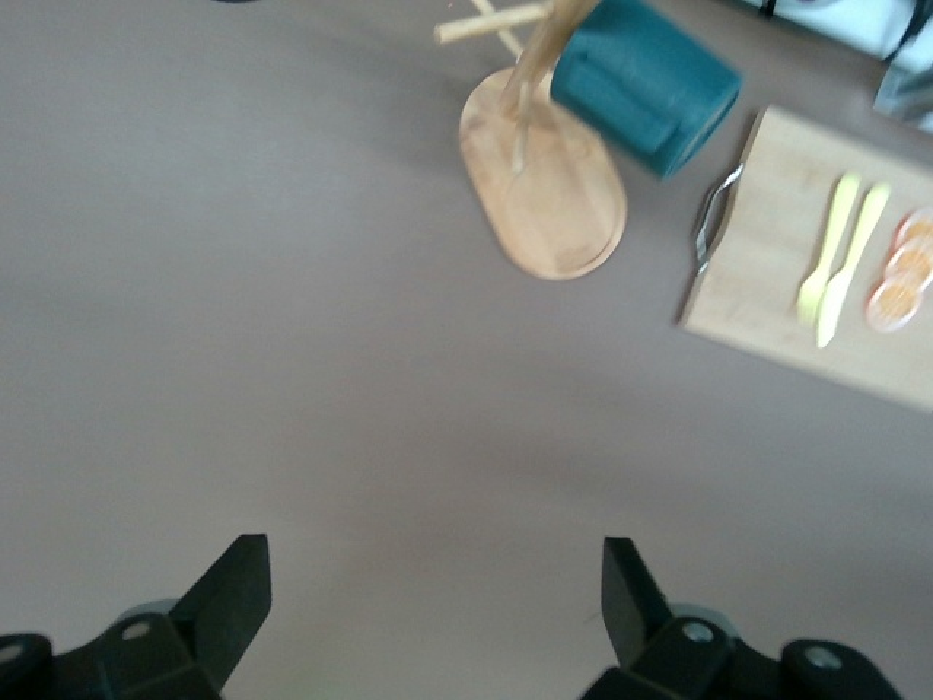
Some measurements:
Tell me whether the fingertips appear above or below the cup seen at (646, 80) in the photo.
below
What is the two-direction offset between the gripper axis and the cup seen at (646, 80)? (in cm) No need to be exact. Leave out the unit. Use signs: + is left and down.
[-11, -21]
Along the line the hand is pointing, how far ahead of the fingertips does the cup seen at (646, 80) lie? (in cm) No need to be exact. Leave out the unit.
18
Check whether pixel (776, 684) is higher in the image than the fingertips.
no
